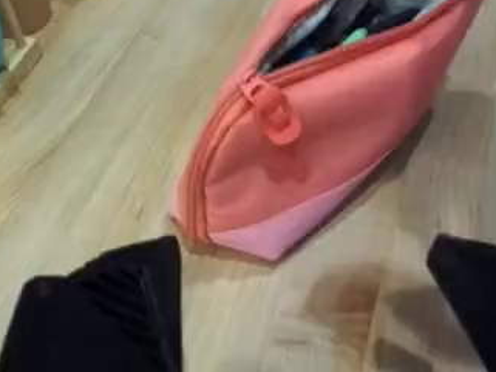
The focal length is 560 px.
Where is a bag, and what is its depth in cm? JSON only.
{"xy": [317, 113], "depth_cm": 28.4}
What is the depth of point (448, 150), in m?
0.36
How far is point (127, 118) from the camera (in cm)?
40.7
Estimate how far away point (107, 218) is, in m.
0.35
